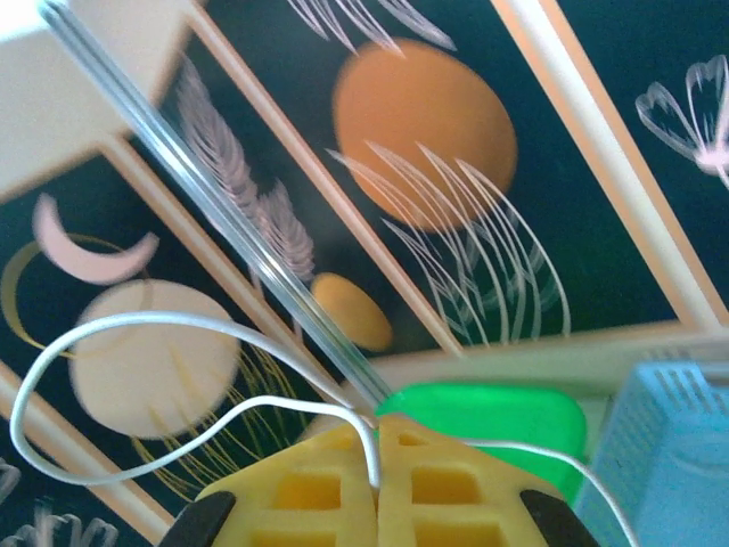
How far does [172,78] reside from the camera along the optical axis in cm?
69.3

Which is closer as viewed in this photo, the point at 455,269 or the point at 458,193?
the point at 458,193

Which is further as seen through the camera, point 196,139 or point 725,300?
point 196,139

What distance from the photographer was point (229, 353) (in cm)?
79.7

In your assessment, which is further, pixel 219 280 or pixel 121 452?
pixel 219 280

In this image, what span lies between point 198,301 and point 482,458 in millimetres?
776

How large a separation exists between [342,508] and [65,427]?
2.433 ft

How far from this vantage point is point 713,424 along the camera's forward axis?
0.470 meters

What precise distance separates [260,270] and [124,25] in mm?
443

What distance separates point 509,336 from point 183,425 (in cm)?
53.3

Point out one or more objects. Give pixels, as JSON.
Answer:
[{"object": "white cable", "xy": [137, 332]}]

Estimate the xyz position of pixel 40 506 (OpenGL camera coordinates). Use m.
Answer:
(-0.439, -0.310, -0.605)

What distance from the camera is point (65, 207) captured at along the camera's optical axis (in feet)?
2.283

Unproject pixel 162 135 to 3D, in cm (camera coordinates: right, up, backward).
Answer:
(-35.1, 24.9, -77.8)

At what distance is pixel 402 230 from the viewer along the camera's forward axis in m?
0.621

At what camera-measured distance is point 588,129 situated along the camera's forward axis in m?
0.403

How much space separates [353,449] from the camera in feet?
0.257

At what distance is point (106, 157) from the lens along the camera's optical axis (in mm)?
745
